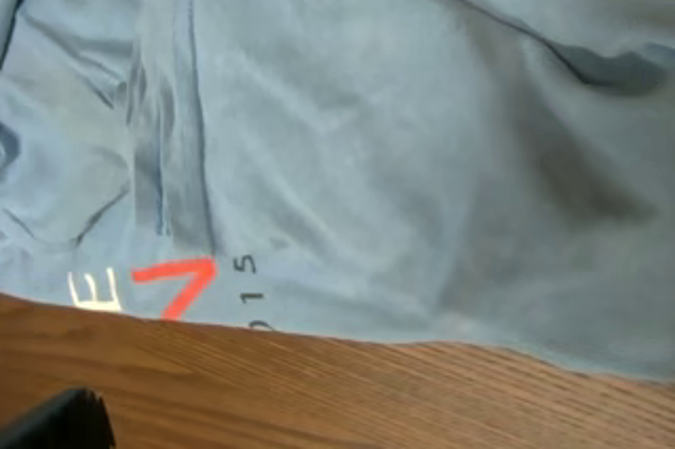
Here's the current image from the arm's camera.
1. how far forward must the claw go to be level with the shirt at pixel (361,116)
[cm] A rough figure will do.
Roughly 15 centimetres ahead of the tips.
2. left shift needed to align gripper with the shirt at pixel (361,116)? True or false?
true
